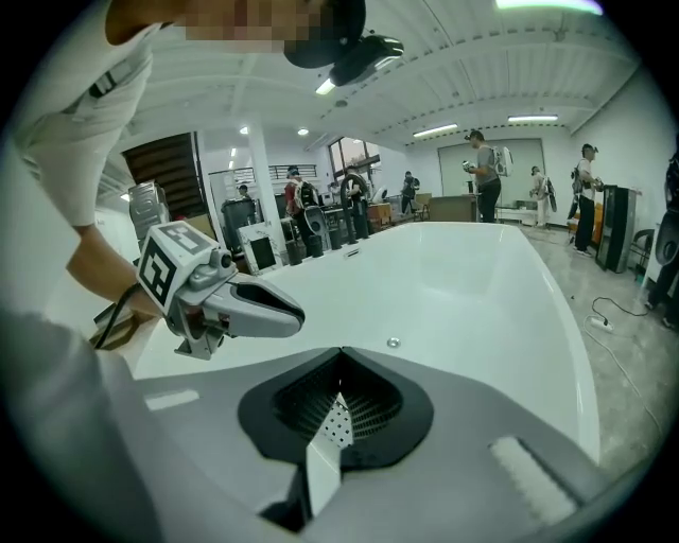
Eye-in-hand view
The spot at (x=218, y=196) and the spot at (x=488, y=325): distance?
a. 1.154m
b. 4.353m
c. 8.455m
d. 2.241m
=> b
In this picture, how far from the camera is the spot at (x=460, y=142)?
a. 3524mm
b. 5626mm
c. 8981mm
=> a
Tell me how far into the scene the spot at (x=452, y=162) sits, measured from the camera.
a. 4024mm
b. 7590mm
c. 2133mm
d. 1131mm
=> a
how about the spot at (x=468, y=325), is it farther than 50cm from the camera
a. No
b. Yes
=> b
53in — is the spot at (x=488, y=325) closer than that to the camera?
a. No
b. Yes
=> b
